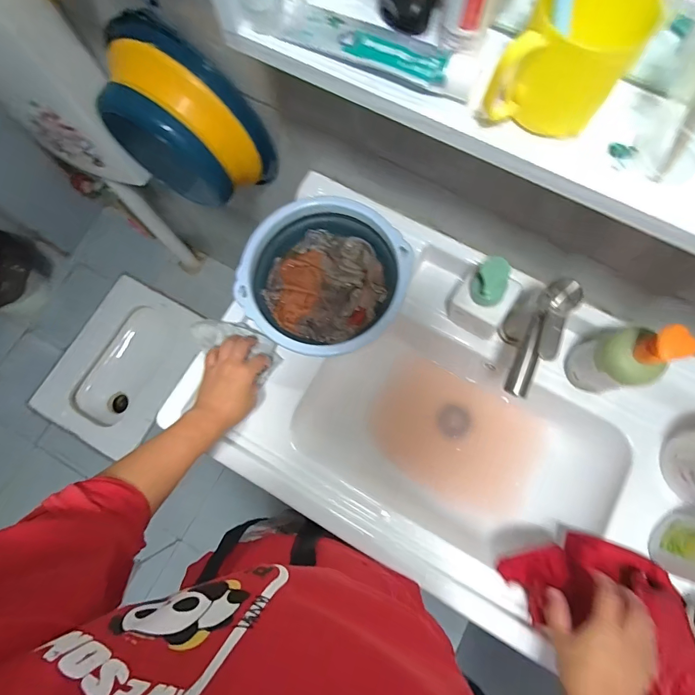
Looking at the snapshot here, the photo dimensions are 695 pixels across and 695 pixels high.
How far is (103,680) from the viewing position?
19.7 cm

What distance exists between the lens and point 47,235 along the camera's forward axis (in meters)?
1.537

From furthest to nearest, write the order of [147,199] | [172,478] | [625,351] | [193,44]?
[147,199]
[193,44]
[625,351]
[172,478]

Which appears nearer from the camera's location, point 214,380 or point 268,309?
point 214,380

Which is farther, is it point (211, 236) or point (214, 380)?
point (211, 236)

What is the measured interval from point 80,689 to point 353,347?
0.414 m

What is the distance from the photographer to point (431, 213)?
751 millimetres

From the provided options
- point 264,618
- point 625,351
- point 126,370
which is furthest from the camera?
point 126,370

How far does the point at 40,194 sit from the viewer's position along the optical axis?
1497 mm

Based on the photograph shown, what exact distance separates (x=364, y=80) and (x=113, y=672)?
0.412 metres

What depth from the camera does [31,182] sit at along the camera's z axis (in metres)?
1.453

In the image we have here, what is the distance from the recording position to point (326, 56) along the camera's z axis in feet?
1.028

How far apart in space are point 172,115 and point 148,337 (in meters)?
1.123

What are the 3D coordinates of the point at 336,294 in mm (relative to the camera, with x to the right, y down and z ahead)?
(-16, -78, 595)

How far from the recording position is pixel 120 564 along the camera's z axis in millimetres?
339

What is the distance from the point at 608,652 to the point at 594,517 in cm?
22.6

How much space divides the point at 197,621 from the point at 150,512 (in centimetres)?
19.0

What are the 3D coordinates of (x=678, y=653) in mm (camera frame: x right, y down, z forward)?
(386, 357, 448)

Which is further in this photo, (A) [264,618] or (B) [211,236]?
(B) [211,236]

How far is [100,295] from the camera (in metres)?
1.541

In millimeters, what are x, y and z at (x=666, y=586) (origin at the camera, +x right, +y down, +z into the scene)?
(416, 311, 502)

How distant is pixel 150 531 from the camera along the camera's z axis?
124.7cm

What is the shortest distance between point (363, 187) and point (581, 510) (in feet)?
2.133
